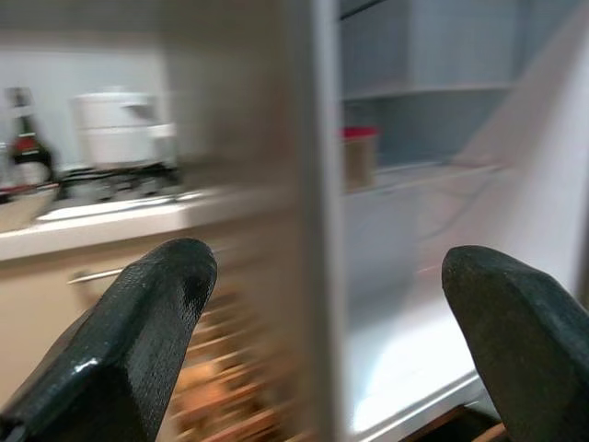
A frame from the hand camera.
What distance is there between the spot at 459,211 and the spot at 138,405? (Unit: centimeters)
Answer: 54.5 cm
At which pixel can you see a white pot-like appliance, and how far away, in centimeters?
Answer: 115,126, 86.2 cm
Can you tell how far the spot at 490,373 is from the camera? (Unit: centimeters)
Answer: 8.1 cm
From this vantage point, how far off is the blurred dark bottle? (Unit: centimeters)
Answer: 84.1 cm
